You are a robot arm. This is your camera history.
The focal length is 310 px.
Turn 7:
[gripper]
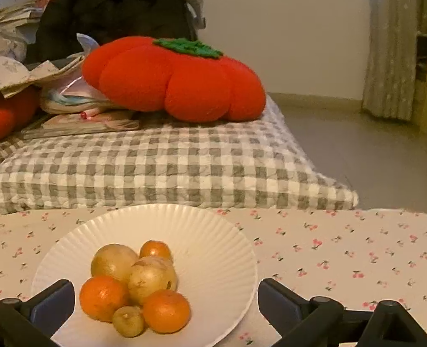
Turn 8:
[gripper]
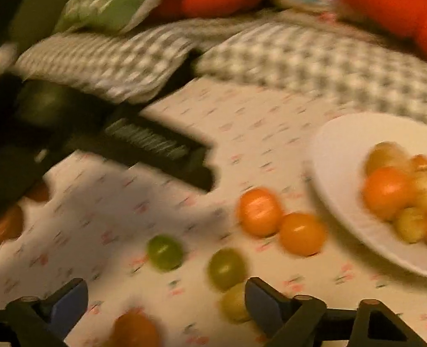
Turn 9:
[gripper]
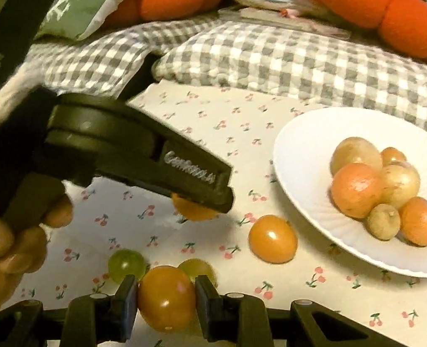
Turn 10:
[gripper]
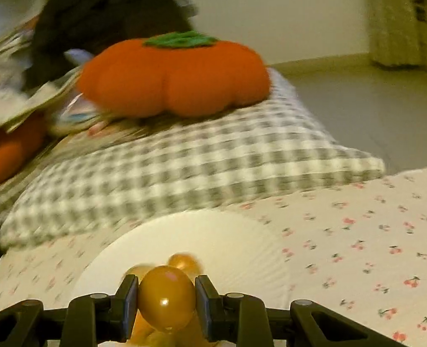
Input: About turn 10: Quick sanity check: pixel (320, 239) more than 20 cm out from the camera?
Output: yes
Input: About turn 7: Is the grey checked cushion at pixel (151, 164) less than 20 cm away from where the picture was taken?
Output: no
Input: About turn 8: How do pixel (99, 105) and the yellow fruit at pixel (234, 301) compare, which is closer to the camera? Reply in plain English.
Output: For pixel (99, 105) versus the yellow fruit at pixel (234, 301), closer to the camera is pixel (99, 105).
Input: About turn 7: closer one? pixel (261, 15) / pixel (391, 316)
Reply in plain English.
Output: Between pixel (261, 15) and pixel (391, 316), the lens is nearest to pixel (391, 316).
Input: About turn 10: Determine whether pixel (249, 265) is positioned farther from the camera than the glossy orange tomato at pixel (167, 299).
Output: yes
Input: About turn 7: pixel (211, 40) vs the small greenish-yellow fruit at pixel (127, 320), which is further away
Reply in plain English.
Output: When pixel (211, 40) and the small greenish-yellow fruit at pixel (127, 320) are compared by camera distance, the farther is pixel (211, 40).
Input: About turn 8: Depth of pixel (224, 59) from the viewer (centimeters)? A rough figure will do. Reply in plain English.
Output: The distance from the camera to pixel (224, 59) is 45 cm.
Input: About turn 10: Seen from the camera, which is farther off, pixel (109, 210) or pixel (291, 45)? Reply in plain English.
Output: Of pixel (109, 210) and pixel (291, 45), the camera is farther from pixel (291, 45).
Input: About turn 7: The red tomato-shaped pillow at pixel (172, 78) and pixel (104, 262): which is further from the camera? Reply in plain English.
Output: Seen from the camera, of the red tomato-shaped pillow at pixel (172, 78) and pixel (104, 262) the further one is the red tomato-shaped pillow at pixel (172, 78).
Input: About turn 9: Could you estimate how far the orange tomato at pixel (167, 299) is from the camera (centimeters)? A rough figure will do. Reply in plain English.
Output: The depth of the orange tomato at pixel (167, 299) is 12 cm.
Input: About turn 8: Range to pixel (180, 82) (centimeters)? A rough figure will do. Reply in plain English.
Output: From the lens, pixel (180, 82) is about 48 cm away.
